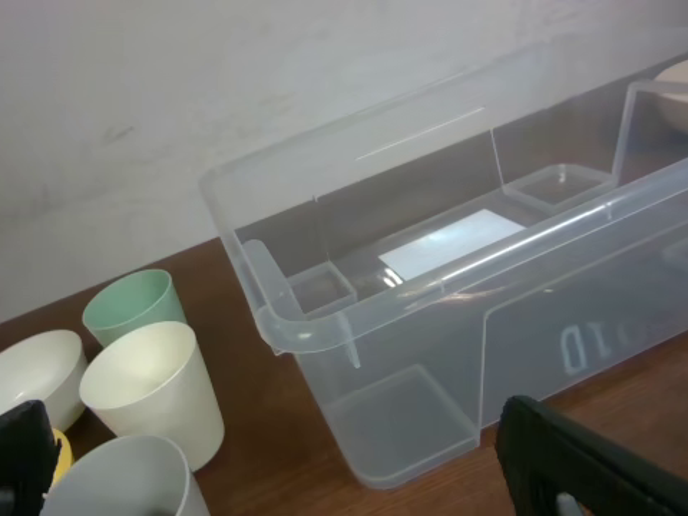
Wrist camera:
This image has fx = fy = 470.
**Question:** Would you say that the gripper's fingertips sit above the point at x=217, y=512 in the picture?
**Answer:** yes

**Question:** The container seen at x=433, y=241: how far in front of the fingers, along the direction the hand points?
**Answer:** 34.3 centimetres

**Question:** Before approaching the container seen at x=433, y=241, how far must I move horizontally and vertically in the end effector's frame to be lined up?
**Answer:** right by 14.8 centimetres, then down by 11.1 centimetres

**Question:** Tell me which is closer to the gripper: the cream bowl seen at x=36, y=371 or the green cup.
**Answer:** the green cup

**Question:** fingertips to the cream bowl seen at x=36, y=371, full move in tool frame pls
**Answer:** left by 23.3 centimetres, then down by 21.8 centimetres, then forward by 27.7 centimetres

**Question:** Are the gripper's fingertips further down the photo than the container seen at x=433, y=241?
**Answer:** yes

